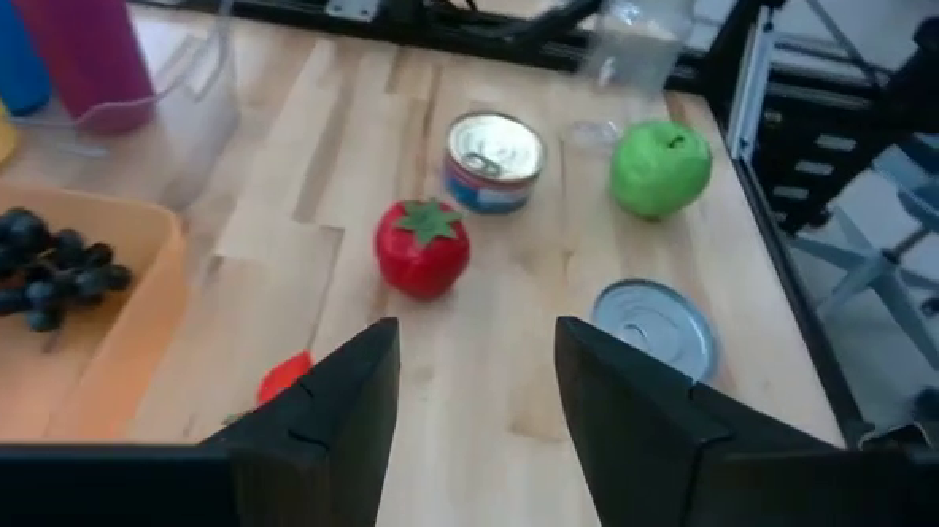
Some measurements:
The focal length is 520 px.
Prompt: If only the left half of the picture were blacked out, would the green apple at (661, 170) be mostly blacked out too?
Response: no

Prompt: If this photo were flipped vertically, which side of the red plastic tomato at (423, 250) would the green apple at (661, 170) appear on, right or left?
Response: right

Prompt: Does hugging the right side of the frame give less or more clearance from the orange tray at (115, 329) than hugging the left side?
Response: more

Prompt: Cropping away the half of the image with the part of the orange tray at (115, 329), which half would be kept, left or right?
Response: right

